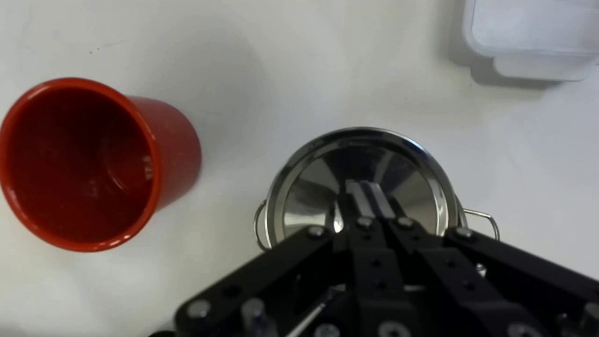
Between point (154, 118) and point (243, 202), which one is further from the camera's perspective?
point (243, 202)

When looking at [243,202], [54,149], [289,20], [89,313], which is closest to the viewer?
[54,149]

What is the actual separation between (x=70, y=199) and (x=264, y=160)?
12.4 centimetres

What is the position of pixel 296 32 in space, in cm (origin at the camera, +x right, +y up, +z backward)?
(-0.2, 9.6, -24.0)

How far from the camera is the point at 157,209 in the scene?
184mm

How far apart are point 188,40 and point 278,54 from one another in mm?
66

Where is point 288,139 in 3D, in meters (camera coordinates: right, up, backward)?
(-0.008, 0.022, -0.250)

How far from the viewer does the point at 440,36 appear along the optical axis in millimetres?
231

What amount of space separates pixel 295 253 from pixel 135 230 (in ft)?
0.348

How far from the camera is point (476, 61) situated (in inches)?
9.09

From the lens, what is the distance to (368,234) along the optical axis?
121mm

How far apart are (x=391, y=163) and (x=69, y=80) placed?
0.550 ft

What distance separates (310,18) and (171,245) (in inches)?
7.84

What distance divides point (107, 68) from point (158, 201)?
0.141 metres

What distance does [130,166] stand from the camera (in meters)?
0.255

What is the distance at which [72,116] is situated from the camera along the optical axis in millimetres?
206

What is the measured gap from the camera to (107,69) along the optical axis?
0.256m

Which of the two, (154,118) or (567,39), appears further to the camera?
(567,39)

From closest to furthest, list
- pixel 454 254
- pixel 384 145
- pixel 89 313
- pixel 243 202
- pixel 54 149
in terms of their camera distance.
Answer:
pixel 454 254, pixel 384 145, pixel 54 149, pixel 243 202, pixel 89 313

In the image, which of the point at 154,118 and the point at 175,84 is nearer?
the point at 154,118

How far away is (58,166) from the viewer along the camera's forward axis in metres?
0.209

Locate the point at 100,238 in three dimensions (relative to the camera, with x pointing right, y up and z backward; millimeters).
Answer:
(-108, -37, -186)

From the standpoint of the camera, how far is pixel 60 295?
0.286 m
